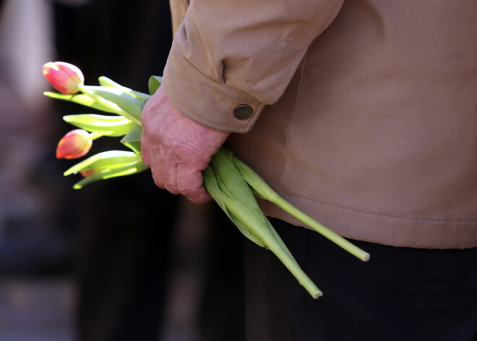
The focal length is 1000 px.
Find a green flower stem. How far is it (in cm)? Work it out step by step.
Location: (294, 210)
Endpoints: (233, 161), (368, 259)
Size in the image = sqrt((368 - 233)**2 + (259 - 161)**2) = 167 px
Physical size ~ 16.4 cm
Depth = focal length * physical size / size in the image = 1000 * 16.4 / 167 = 98.2 cm
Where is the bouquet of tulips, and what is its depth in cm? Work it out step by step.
Location: (217, 174)
Endpoints: (43, 73), (367, 258)
Size in the image = sqrt((367 - 43)**2 + (258 - 73)**2) = 373 px
Physical size ~ 40.1 cm
Depth = focal length * physical size / size in the image = 1000 * 40.1 / 373 = 107.5 cm
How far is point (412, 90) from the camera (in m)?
0.931
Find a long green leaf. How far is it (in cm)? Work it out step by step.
Location: (103, 160)
Endpoints: (63, 173), (135, 153)
Size in the image = sqrt((135 - 63)**2 + (173 - 153)**2) = 75 px
Physical size ~ 8.3 cm
Depth = focal length * physical size / size in the image = 1000 * 8.3 / 75 = 110.7 cm
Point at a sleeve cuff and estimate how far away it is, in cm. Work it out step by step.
Location: (207, 97)
Endpoints: (164, 69), (253, 125)
Size in the image = sqrt((253 - 164)**2 + (125 - 69)**2) = 105 px
Physical size ~ 10.1 cm
Depth = focal length * physical size / size in the image = 1000 * 10.1 / 105 = 96.2 cm
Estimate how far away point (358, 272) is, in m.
0.978
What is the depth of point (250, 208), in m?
1.001
